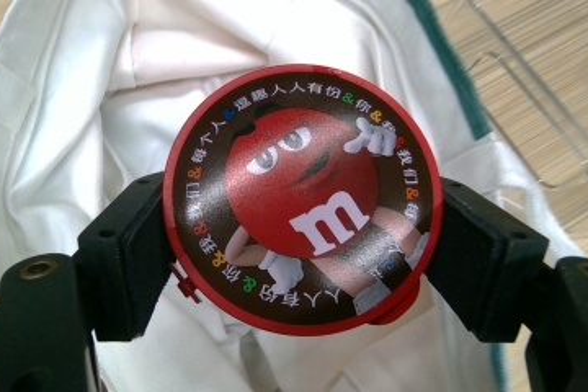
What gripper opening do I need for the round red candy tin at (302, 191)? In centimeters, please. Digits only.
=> 6.8
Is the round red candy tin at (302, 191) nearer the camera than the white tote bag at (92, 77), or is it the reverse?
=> round red candy tin
